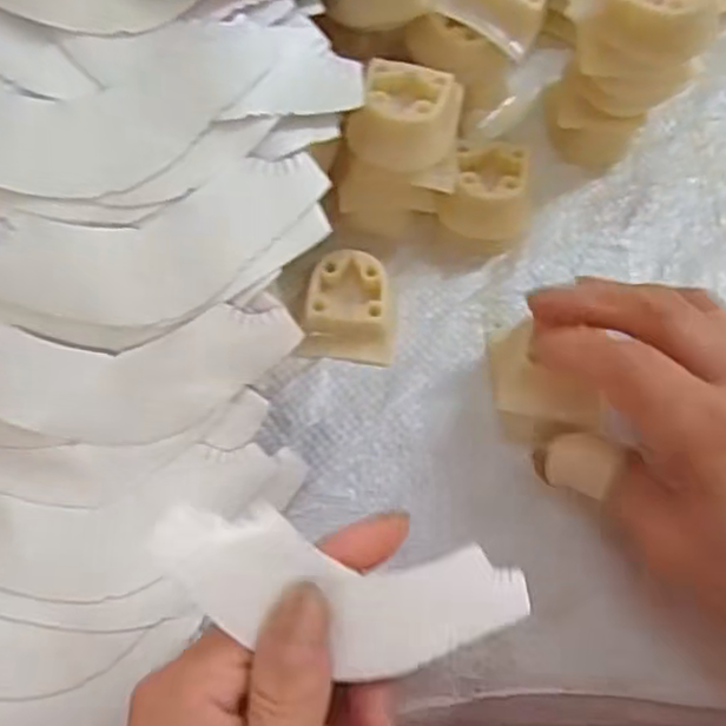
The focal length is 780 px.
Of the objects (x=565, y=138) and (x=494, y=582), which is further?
(x=565, y=138)

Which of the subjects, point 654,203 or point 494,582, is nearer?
point 494,582

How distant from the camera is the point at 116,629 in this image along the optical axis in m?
0.262

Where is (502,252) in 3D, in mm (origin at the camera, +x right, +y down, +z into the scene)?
(59, -46, 327)

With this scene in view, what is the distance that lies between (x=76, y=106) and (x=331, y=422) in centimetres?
13.8

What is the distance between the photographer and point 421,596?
0.221 metres

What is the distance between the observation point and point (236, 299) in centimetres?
24.7

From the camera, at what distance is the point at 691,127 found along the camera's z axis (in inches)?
13.88

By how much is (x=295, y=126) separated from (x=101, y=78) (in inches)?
2.44

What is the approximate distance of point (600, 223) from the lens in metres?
0.331

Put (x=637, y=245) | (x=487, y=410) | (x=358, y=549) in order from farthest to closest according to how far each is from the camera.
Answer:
(x=637, y=245) → (x=487, y=410) → (x=358, y=549)

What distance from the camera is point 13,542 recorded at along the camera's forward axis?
0.882ft

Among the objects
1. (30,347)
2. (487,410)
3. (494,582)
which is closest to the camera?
(494,582)

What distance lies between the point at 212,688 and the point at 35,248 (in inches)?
5.82

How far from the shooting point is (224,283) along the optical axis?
0.246 metres

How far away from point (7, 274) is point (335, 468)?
0.129m

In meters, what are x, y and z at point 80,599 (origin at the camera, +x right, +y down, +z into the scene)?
(-0.095, 0.079, 0.264)

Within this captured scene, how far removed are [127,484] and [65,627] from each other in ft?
0.171

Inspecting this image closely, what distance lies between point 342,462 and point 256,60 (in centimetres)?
14.1

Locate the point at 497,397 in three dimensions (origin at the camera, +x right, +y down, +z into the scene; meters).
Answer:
(0.052, 0.013, 0.299)

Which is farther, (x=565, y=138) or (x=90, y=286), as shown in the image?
(x=565, y=138)

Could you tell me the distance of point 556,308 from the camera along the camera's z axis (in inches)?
10.51

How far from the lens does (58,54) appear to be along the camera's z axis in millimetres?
250
